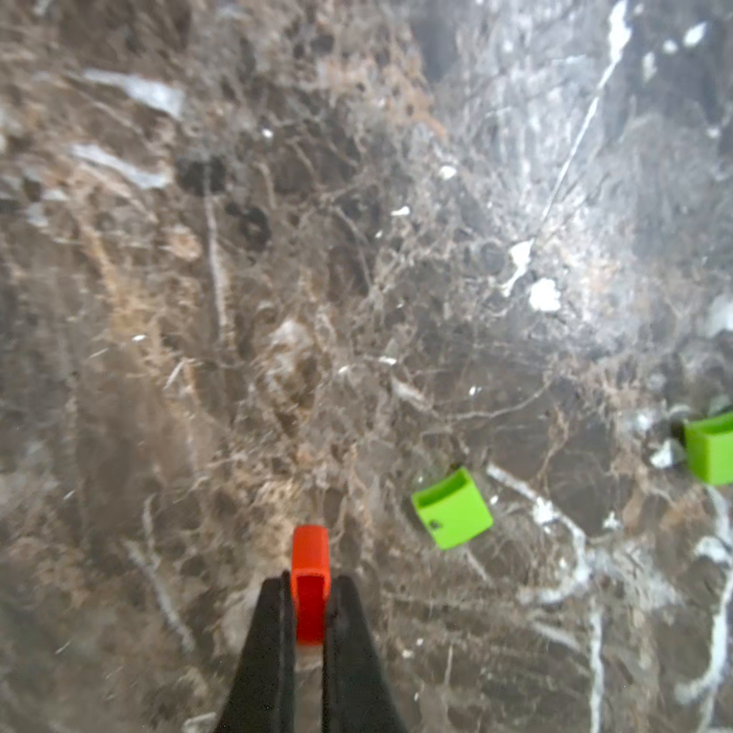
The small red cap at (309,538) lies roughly 0.6 in from the fingertips.
